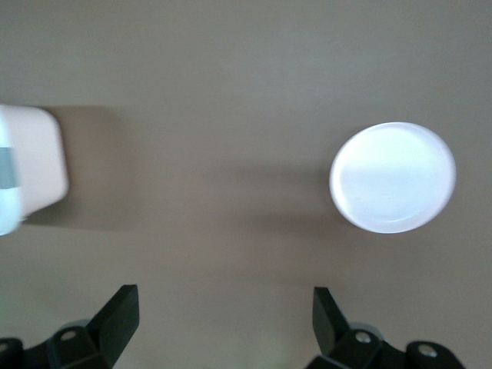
With the gripper opened to 140 mm, will the white plate at pixel (393, 173) fit between the fingers?
no

